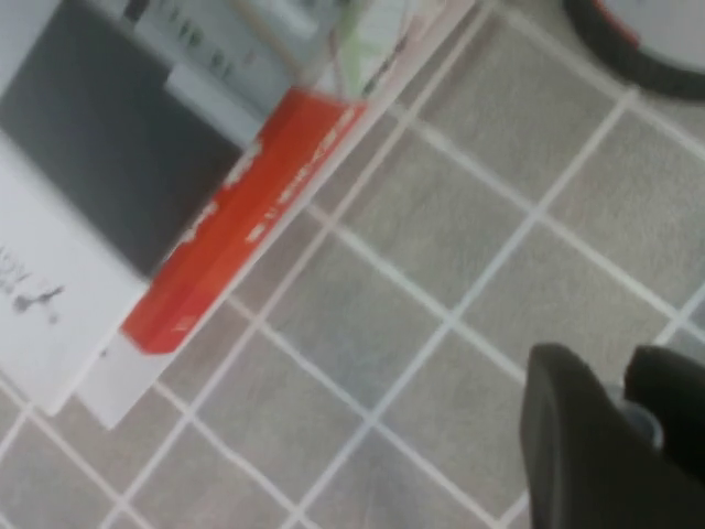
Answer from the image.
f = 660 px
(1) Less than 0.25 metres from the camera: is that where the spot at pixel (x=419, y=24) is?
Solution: Yep.
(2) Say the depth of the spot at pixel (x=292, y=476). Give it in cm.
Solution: 21.1 centimetres or so.
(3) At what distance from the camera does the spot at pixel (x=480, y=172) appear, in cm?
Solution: That's 19.7 centimetres.
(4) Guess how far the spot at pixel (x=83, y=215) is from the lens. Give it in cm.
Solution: Depth: 20.6 centimetres.
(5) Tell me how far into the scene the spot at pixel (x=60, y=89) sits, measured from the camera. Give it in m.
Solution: Roughly 0.209 metres.
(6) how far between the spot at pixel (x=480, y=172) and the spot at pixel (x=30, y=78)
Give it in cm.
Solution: About 14.3 centimetres apart.
